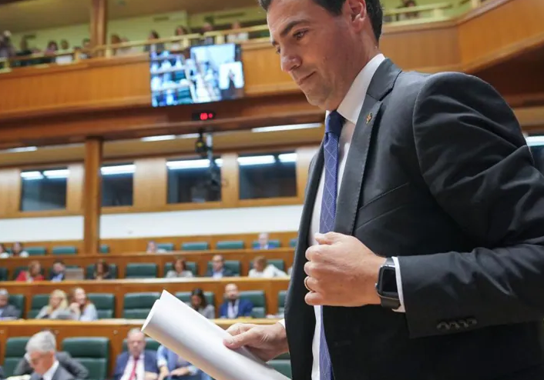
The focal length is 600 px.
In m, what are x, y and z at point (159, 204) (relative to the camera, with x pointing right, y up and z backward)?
(-1.97, -0.25, -10.41)

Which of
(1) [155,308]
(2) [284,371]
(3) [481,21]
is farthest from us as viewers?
(3) [481,21]

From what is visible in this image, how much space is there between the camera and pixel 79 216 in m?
10.5

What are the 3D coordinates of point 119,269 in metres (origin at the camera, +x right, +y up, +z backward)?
(-2.05, -1.07, -7.95)

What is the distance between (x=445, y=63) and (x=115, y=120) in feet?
15.1

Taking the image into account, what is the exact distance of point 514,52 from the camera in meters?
6.89

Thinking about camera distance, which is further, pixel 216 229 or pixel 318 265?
pixel 216 229

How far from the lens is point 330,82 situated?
35.2 inches

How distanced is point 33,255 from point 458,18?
296 inches

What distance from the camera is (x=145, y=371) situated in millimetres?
4388

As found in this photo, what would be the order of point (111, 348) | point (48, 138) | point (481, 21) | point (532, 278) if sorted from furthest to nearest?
point (48, 138) > point (481, 21) > point (111, 348) > point (532, 278)

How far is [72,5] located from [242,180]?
14.8 feet

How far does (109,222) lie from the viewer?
1050cm

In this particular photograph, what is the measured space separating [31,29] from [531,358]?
12306mm

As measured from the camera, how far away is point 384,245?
730 mm

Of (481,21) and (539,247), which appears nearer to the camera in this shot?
(539,247)

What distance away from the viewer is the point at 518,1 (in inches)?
271

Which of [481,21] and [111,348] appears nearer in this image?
[111,348]

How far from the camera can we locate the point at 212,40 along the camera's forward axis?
8.17m

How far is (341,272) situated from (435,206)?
0.49 ft

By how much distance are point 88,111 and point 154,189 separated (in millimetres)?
2297

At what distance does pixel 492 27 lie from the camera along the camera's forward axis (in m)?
7.15

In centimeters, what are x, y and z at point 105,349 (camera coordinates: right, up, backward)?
(-128, -123, -457)
